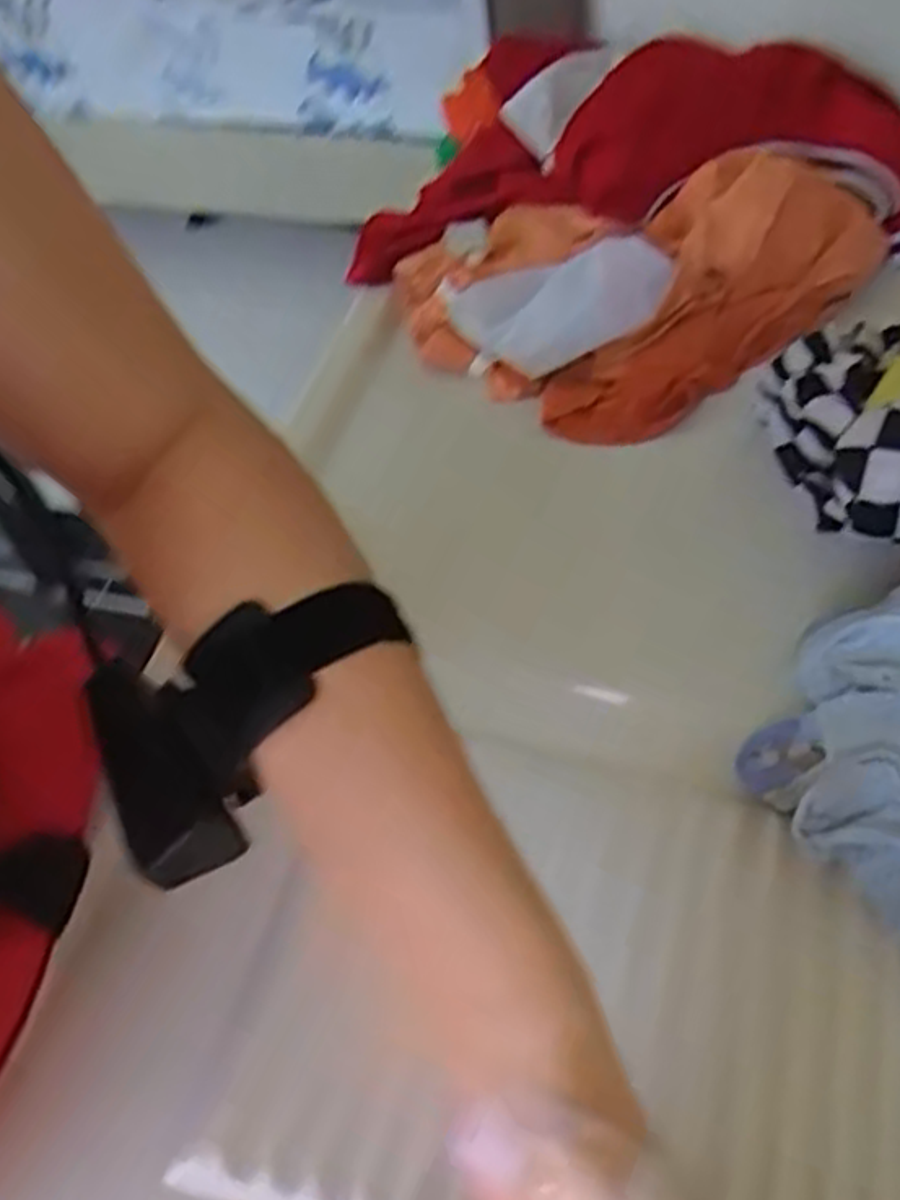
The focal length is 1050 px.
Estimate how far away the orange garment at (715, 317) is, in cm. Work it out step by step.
Edge pixels: (421, 360), (886, 244)
Actual size ~ 29.7 cm
Size in pixels = sqrt((886 - 421)**2 + (360 - 244)**2) = 479 px
Distance from the camera = focal length * actual size / size in pixels = 1050 * 29.7 / 479 = 65.1 cm
